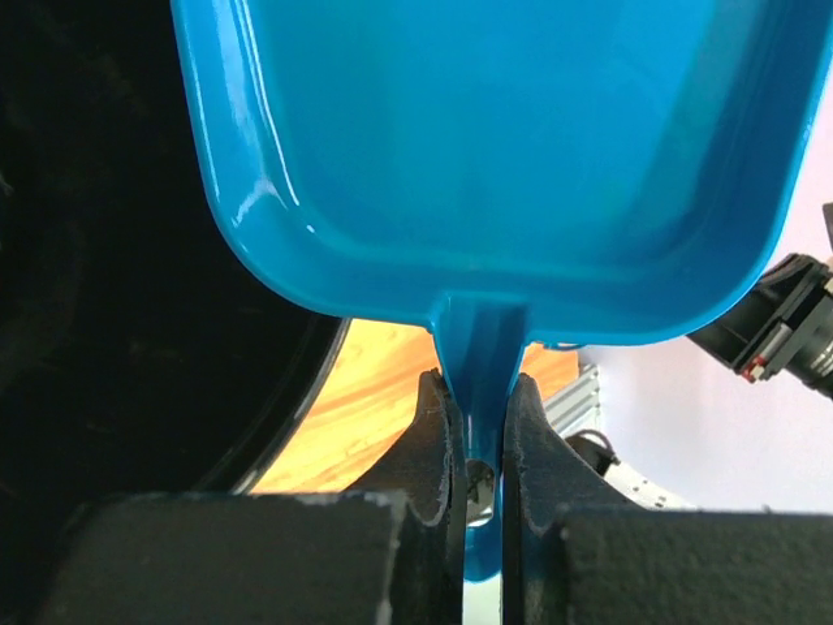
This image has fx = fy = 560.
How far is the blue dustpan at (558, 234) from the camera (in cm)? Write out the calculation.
Real size ≈ 11.2 cm
Endpoints: (224, 234), (777, 234)
Size in the image = 777 - 224 = 553 px
Distance = focal length × real size / size in the image = 560 × 11.2 / 553 = 11.3 cm
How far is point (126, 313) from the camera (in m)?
0.233
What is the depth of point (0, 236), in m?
0.295
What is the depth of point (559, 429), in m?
0.887
